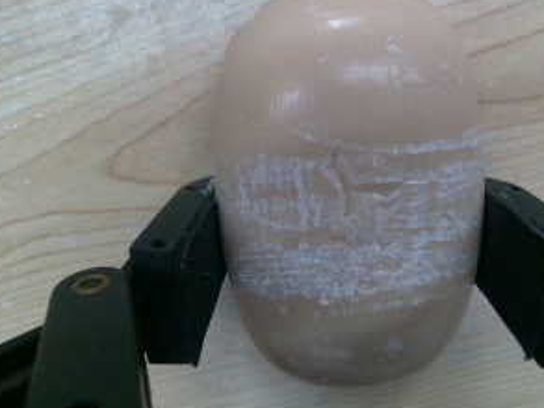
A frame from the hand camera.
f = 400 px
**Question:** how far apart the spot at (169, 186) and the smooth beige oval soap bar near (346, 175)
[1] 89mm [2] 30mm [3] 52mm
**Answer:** [3] 52mm

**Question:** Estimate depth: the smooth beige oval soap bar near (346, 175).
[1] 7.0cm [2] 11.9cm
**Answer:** [1] 7.0cm

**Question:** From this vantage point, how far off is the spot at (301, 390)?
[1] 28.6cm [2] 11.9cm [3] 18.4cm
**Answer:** [2] 11.9cm

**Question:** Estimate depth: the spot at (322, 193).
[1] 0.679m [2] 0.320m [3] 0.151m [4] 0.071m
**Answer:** [4] 0.071m

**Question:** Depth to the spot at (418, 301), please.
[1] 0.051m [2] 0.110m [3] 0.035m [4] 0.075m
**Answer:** [4] 0.075m

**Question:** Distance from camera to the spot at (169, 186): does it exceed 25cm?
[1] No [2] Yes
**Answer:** [1] No

